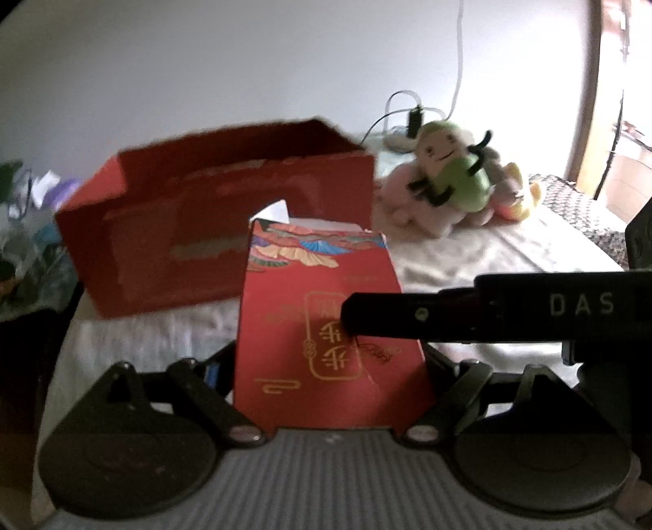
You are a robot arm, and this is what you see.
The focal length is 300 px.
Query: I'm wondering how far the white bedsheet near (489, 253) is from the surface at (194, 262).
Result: 33.1 centimeters.
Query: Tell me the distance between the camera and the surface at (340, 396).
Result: 10.3 centimeters.
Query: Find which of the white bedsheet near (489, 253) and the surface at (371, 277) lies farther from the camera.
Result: The white bedsheet near (489, 253).
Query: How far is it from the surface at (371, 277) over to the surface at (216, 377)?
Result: 8.1 centimeters.
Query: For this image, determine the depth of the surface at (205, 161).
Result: 36.0 centimeters.
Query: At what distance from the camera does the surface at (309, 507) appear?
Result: 4.0 centimeters.
